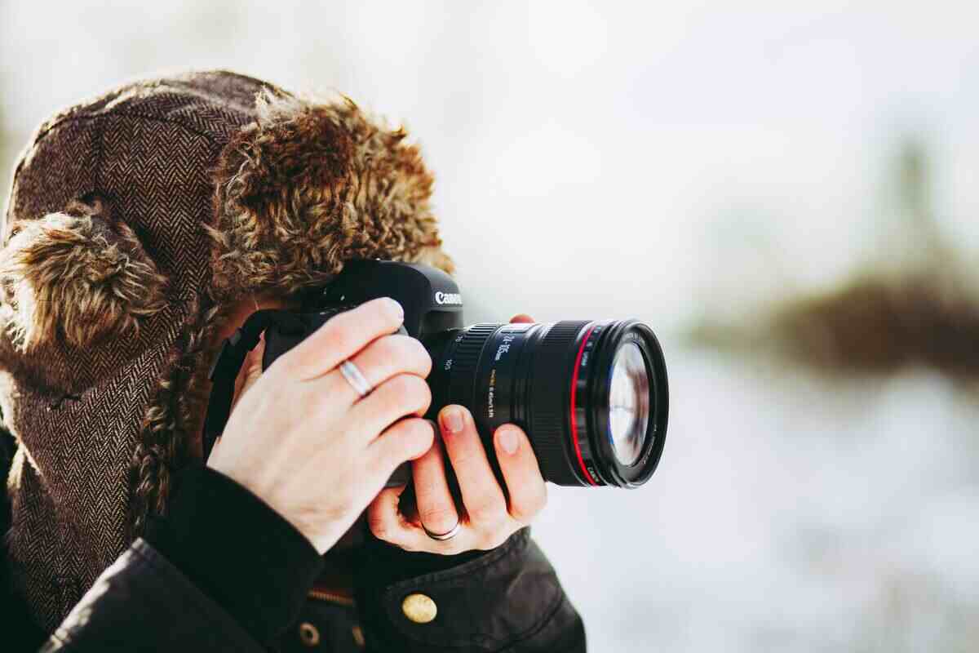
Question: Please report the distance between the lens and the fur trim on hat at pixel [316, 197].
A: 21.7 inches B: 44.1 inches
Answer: A

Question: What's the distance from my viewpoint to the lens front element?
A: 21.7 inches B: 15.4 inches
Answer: A

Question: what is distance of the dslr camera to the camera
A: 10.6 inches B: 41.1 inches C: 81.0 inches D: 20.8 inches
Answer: D

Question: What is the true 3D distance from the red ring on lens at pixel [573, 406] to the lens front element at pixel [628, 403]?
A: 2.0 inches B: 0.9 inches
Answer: A

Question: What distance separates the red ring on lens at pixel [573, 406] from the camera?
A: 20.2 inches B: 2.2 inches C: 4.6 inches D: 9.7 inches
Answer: A

